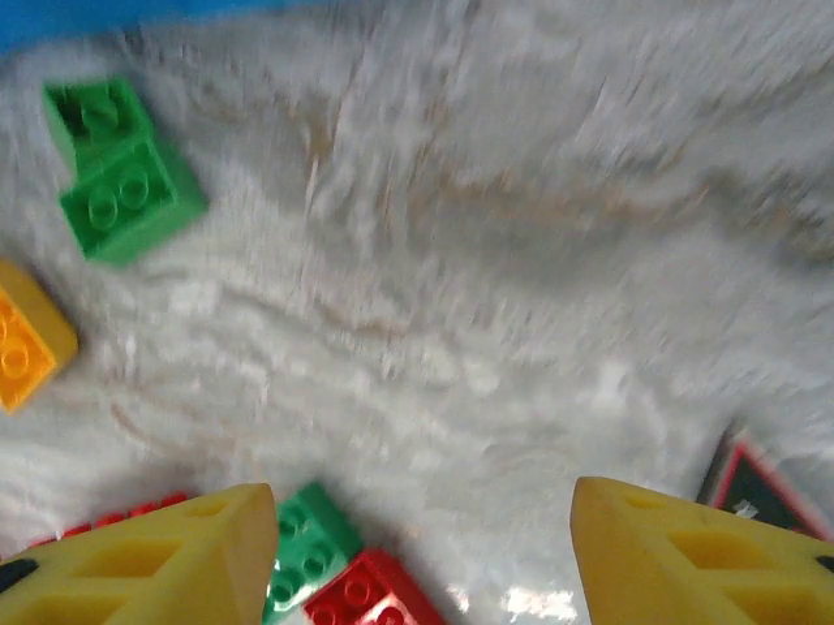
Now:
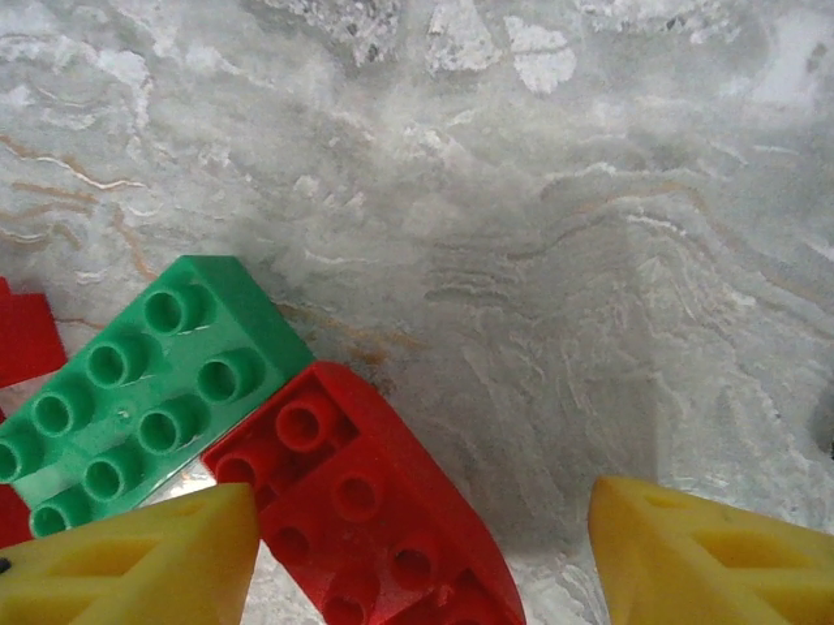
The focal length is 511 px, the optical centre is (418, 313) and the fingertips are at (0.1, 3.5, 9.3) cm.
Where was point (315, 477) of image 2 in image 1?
[363, 618]
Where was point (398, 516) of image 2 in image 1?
out of view
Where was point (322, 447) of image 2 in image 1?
[368, 603]
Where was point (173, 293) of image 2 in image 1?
[290, 517]
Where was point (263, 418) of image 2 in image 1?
[336, 586]
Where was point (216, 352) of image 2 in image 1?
[310, 546]
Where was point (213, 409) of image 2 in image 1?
[308, 579]
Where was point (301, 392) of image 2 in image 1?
[357, 572]
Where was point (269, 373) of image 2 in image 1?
[337, 555]
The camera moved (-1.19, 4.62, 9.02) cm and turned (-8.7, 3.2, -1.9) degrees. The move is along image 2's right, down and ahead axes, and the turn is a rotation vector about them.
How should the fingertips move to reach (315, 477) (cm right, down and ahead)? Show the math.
Same point in image 1: (363, 618)
Lens distortion: too large to triangulate
Estimated depth ≈ 9.2 cm
Right of the camera = (x − centre x) × depth / focal length = (315 − 418) × 9.2 / 511 = -1.9 cm
Down from the camera = (y − centre y) × depth / focal length = (477 − 313) × 9.2 / 511 = 3.0 cm
From the fingertips = (right, down, depth) − fingertips = (-1.9, 3.0, 9.2) − (0.1, 3.5, 9.3) = (-2.0, -0.5, -0.1) cm
Between the fingers? yes
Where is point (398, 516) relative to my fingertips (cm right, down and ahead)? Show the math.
Same point in image 1: out of view, so can't triangulate
Estimated depth ≈ 9.0 cm
Right of the camera = (x − centre x) × depth / focal length = (398 − 418) × 9.0 / 511 = -0.4 cm
Down from the camera = (y − centre y) × depth / focal length = (516 − 313) × 9.0 / 511 = 3.6 cm
From the fingertips = (right, down, depth) − fingertips = (-0.4, 3.6, 9.0) − (0.1, 3.5, 9.3) = (-0.5, 0.1, -0.3) cm
Between the fingers? yes
